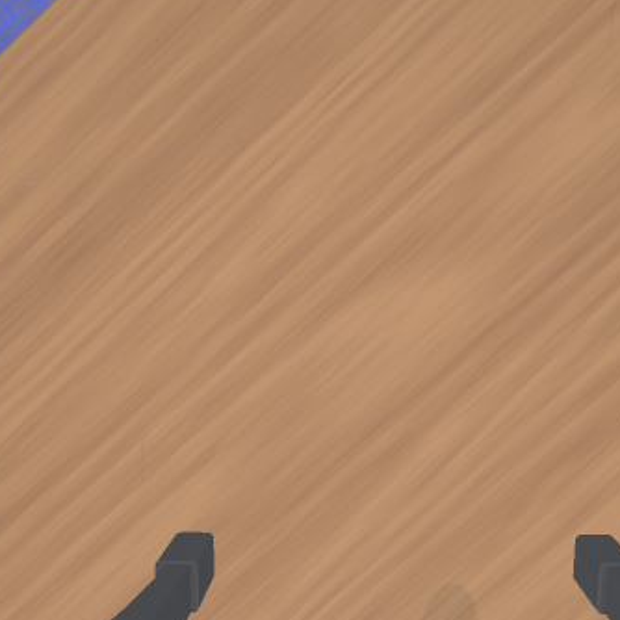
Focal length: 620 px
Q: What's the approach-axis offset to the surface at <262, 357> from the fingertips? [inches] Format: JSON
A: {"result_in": 5.6}
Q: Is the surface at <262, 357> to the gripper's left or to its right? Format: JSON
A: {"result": "left"}
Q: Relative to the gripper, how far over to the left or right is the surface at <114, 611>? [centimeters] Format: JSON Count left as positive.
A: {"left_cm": 12.4}
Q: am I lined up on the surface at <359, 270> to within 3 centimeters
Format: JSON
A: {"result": false}
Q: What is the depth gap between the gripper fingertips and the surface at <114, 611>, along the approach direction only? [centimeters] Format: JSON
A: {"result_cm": 13.5}
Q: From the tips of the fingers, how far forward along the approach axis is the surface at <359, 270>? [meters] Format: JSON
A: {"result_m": 0.144}
